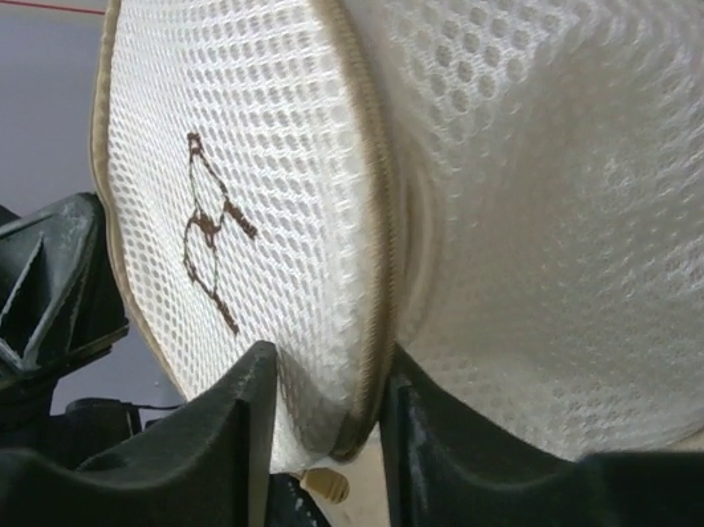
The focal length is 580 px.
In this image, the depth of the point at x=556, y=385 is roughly 5.7 inches.
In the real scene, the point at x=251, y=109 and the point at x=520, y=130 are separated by 2.4 inches, point to point.
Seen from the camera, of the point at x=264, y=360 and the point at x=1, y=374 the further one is the point at x=1, y=374.
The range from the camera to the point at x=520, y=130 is 4.8 inches.
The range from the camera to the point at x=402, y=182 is 4.6 inches.
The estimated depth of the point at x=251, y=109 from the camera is 5.4 inches.
